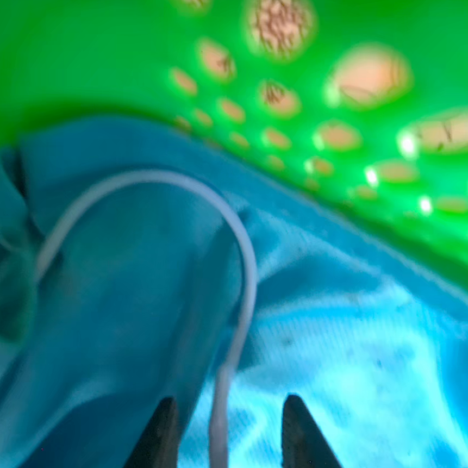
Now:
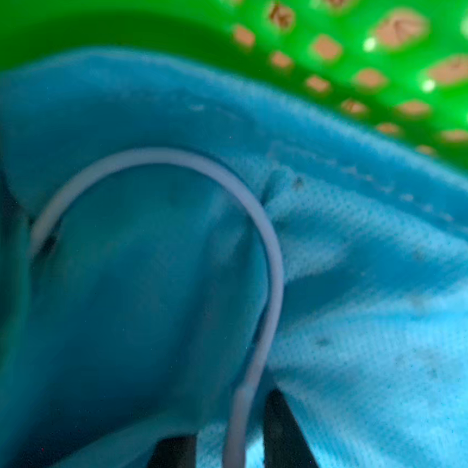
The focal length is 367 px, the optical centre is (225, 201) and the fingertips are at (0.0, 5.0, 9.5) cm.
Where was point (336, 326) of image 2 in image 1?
[296, 321]
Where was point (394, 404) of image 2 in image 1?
[347, 388]
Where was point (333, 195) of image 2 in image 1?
[281, 222]
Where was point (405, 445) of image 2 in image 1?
[357, 421]
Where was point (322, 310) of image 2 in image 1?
[283, 300]
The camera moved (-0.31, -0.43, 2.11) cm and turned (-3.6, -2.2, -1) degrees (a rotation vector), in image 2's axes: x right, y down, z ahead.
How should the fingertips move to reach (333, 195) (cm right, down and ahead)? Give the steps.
Match in image 1: (281, 222)
Lens distortion: small
Without the rotation = (281, 222) rotated by (3.6, 2.2, 1) degrees = (295, 200)
Parallax in x = 295 - 333 = -38 px
Pixels from centre = 295 - 225 = 70 px
Depth = (focal length · move right - pixels from centre · move ahead) / parallax = (367 · (-0.31) - 70 · 2.11) / (-38) = (-113.77 - 147.7) / (-38) = -261.47 / (-38) = 6.9 cm
Right of the camera = (x - centre x) · depth / focal length = (333 - 225) · 6.9 / 367 = 2.0 cm
Down from the camera = (y - centre y) · depth / focal length = (195 - 201) · 6.9 / 367 = -0.1 cm
Offset = (right, down, depth) - fingertips = (2.0, -0.1, 6.9) - (0.0, 5.0, 9.5) = (2.0, -5.1, -2.6) cm
Would closing now pinch that exact spot? no
